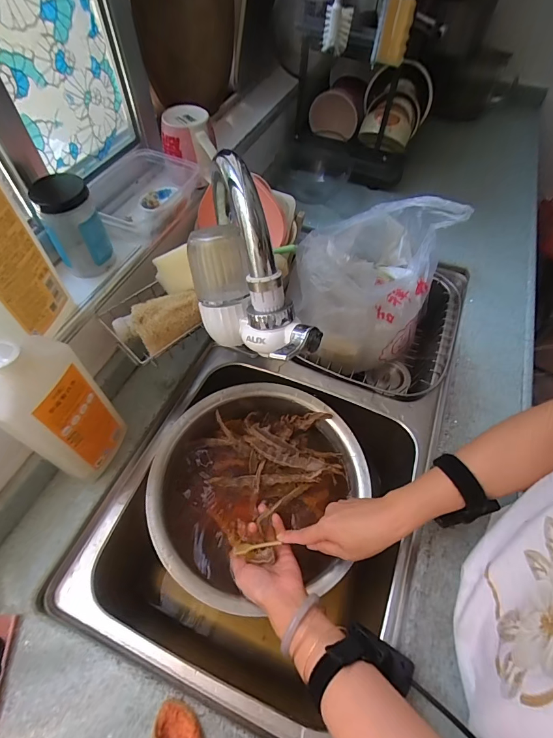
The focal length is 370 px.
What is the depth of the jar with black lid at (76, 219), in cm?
46.5
